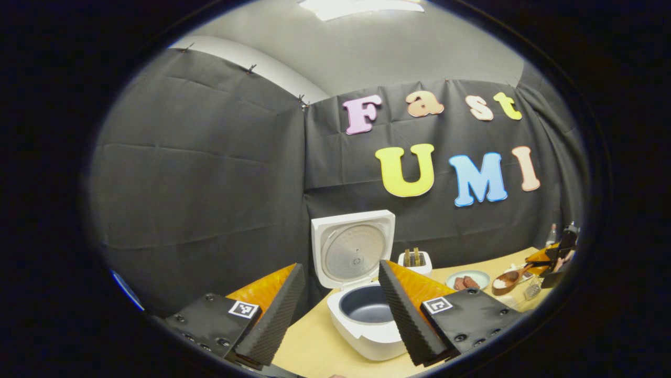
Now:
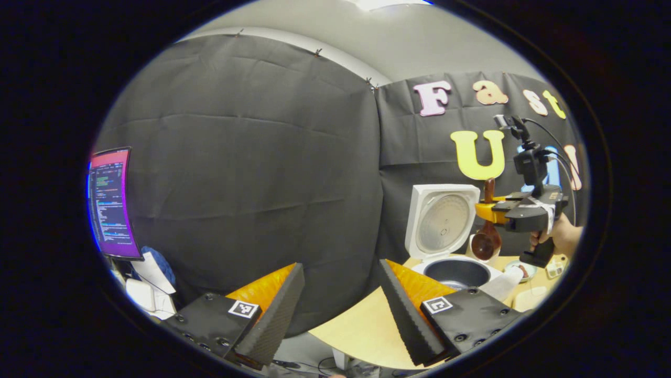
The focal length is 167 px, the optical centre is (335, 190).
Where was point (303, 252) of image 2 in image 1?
[233, 280]
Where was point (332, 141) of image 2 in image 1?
[249, 167]
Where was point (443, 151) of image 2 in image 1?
[367, 171]
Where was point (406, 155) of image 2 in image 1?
[329, 176]
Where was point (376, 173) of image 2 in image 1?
[301, 197]
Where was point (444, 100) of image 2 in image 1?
[373, 115]
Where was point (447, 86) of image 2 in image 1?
[378, 100]
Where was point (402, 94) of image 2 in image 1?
[331, 112]
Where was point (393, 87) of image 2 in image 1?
[324, 104]
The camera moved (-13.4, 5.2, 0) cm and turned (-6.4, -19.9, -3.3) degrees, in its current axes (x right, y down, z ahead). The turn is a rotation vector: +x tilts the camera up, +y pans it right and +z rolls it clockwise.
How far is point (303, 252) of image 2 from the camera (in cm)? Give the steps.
In image 1: (233, 280)
Lens distortion: too large to triangulate
Depth ≈ 76.2 cm
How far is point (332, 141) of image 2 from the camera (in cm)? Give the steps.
In image 1: (249, 167)
Lens distortion: too large to triangulate
Depth ≈ 90.2 cm
